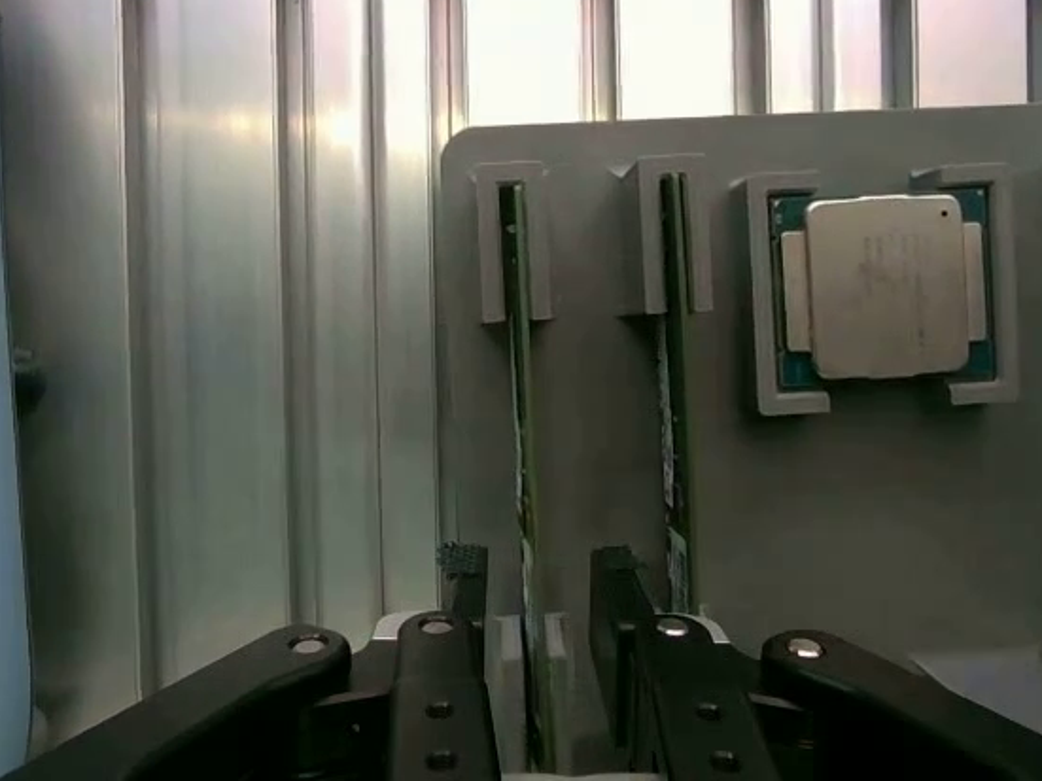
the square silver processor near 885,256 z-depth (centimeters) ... 17.5
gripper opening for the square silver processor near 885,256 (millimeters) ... 39
